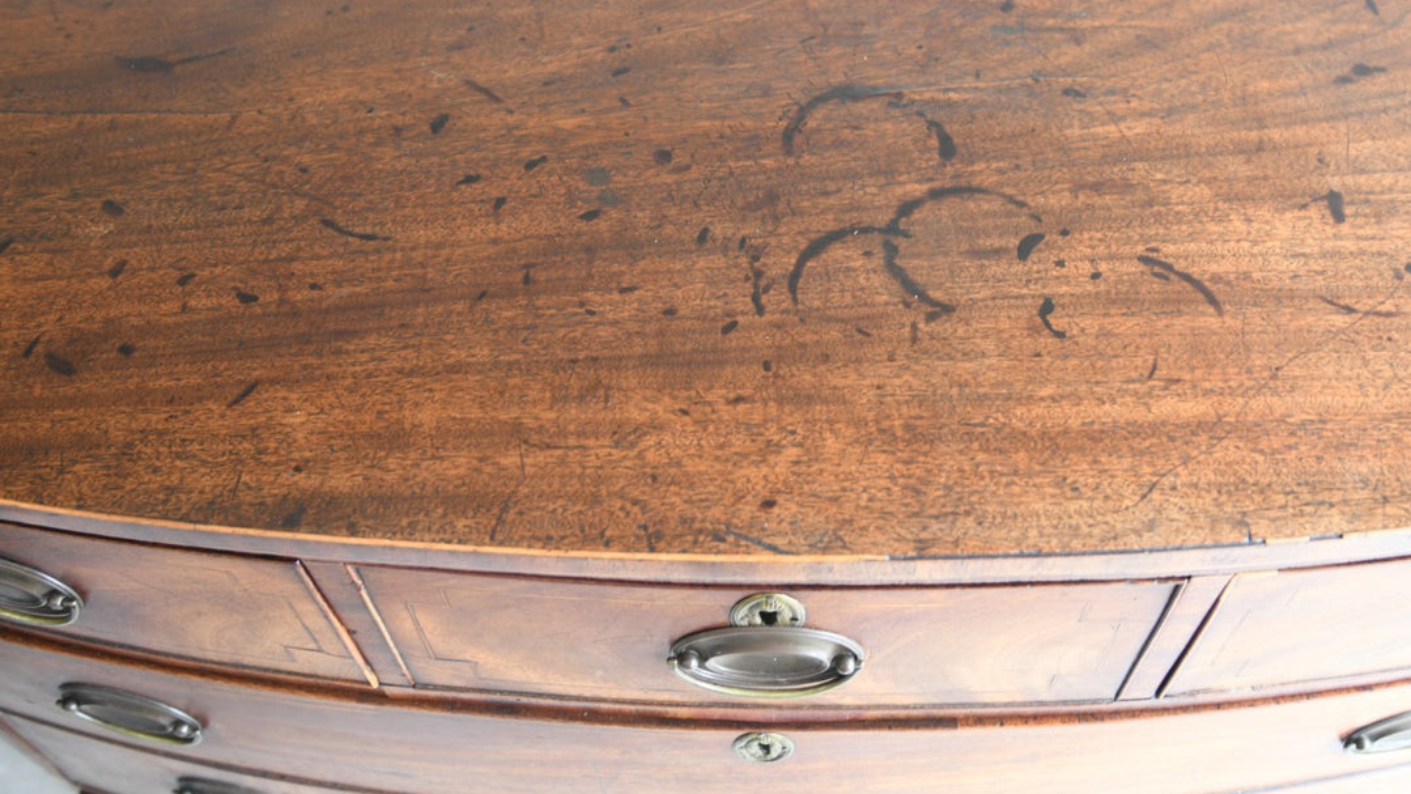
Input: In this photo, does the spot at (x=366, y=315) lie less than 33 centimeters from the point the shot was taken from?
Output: nope
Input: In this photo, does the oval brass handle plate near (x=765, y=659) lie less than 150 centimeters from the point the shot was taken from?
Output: yep
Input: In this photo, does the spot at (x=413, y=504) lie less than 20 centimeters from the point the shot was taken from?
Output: nope
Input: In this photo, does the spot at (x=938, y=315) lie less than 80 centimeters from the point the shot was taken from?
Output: yep
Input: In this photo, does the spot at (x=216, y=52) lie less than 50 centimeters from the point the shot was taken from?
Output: nope
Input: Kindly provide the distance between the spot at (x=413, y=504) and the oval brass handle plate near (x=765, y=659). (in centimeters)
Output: Close to 19.5 centimeters.
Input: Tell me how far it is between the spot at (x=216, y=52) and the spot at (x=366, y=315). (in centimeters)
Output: About 22.3 centimeters apart.
